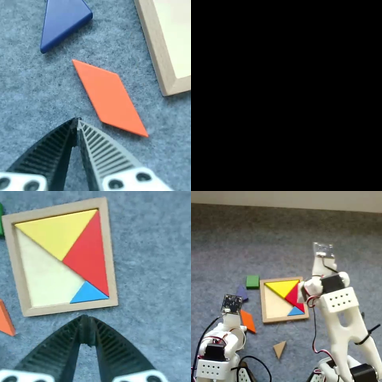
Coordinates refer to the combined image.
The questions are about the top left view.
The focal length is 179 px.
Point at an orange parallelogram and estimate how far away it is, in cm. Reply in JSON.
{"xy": [110, 97], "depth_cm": 12.3}
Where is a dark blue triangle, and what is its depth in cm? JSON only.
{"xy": [63, 20], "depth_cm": 12.7}
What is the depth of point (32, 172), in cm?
7.9
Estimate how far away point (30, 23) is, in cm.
13.6
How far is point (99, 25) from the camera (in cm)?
13.5
